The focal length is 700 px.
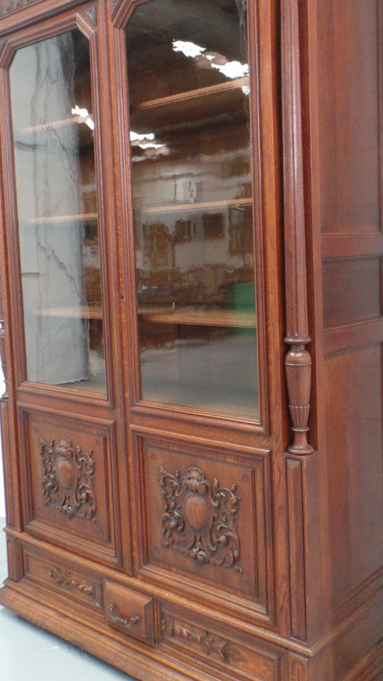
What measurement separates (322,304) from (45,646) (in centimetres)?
150

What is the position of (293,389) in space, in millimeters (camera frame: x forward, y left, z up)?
(1637, -240, -114)

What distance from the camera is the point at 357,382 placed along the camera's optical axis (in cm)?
184

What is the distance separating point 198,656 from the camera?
6.46 feet

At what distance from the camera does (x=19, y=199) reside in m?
2.39

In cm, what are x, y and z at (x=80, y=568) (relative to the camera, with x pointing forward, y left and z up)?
(230, 36, -73)

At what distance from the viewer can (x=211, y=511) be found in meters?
1.89

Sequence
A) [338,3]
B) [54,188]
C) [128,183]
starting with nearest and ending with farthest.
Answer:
[338,3] → [128,183] → [54,188]

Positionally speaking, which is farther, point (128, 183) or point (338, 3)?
point (128, 183)

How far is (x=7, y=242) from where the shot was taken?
2420mm

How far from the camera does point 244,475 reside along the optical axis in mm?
1794

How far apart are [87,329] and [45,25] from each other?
959mm

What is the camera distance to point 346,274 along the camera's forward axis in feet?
5.83

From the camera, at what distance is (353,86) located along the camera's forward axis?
1761 mm

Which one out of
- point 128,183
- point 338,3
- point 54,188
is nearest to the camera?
point 338,3

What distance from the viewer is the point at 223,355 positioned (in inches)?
74.7

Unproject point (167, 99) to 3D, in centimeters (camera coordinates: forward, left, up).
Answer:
(194, 7, 68)

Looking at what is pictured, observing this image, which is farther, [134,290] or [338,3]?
[134,290]

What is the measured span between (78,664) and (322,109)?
5.89 feet

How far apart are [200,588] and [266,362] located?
69 cm

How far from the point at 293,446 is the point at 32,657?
1218mm

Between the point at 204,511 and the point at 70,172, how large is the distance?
115 centimetres

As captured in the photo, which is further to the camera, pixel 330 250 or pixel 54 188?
pixel 54 188
